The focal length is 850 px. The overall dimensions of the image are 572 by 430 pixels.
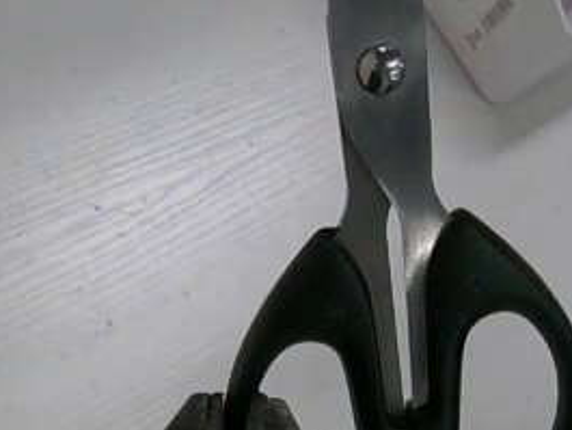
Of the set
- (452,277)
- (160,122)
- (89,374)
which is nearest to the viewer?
(452,277)

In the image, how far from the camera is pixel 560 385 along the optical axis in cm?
14.7

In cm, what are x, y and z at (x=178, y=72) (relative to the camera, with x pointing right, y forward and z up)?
(-4.9, 39.3, 6.4)

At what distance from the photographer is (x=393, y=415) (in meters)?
0.142

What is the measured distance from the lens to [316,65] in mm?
413

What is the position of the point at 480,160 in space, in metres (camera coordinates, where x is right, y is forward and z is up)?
(0.095, 0.419, 0.025)

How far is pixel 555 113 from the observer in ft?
1.441

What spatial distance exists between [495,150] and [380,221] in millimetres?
302

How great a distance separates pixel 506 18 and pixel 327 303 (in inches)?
11.40

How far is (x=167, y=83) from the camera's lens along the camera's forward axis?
15.36 inches

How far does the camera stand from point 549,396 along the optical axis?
388 millimetres

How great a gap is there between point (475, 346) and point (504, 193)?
0.079 meters

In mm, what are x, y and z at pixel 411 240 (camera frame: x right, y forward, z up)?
(20, 136, -4)

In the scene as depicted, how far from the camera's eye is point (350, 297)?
5.43 inches

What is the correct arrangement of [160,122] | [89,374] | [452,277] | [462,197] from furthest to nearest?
[462,197]
[160,122]
[89,374]
[452,277]

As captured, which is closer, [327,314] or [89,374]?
[327,314]

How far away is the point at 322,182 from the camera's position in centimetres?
39.4

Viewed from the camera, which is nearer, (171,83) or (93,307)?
(93,307)

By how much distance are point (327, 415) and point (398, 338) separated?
8.42 inches

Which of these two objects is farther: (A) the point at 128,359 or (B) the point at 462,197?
(B) the point at 462,197

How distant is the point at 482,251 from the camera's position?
136mm

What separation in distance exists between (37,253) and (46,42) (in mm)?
97

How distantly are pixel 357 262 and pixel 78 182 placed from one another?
24.9 cm
